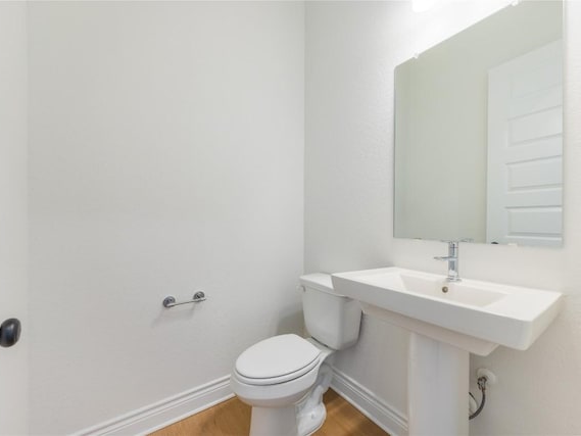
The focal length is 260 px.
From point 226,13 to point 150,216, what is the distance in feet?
4.14

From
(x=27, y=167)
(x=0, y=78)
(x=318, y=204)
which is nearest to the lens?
(x=0, y=78)

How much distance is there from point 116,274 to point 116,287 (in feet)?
0.21

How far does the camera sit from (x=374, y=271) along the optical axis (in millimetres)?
1198

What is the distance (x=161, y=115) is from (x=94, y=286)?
0.88 meters

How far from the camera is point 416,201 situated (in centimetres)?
122

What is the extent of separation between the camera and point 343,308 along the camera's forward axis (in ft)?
4.58

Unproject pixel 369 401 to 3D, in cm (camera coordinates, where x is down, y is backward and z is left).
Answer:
(99, -140, -43)

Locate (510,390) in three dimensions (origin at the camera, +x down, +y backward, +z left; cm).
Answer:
(61, -91, -78)

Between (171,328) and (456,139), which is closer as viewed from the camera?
(456,139)

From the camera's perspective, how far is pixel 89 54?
119 cm

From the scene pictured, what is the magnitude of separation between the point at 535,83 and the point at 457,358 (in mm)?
949

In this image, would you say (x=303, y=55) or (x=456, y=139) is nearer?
(x=456, y=139)

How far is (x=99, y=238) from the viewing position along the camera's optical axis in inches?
48.4

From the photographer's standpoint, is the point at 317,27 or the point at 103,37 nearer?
the point at 103,37

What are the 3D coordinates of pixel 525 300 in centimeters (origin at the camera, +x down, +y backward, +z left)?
(23, -73, -67)

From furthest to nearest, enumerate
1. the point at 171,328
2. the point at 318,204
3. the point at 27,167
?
1. the point at 318,204
2. the point at 171,328
3. the point at 27,167

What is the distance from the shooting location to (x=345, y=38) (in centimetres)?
156

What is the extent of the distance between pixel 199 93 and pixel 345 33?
93cm

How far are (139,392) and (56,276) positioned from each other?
693mm

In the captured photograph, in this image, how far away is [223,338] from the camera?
157 cm

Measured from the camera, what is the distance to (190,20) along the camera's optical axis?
56.7 inches

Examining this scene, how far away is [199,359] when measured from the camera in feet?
4.90
